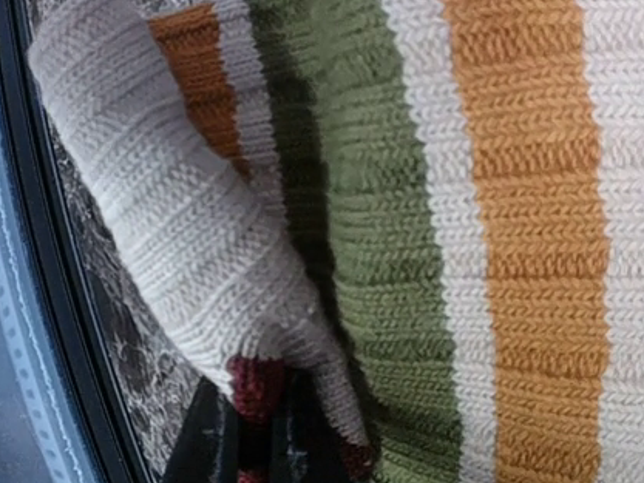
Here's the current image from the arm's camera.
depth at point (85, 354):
17.4 cm.
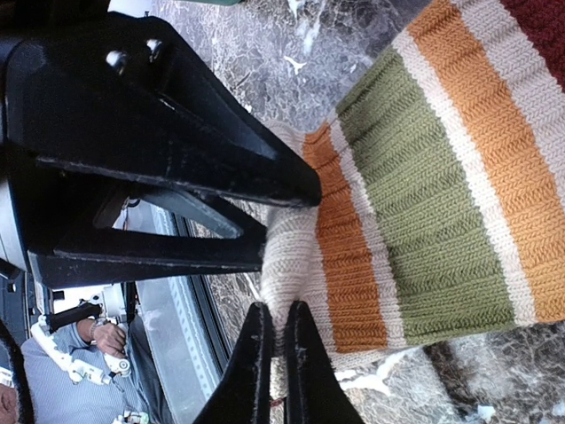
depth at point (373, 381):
10.4 cm.
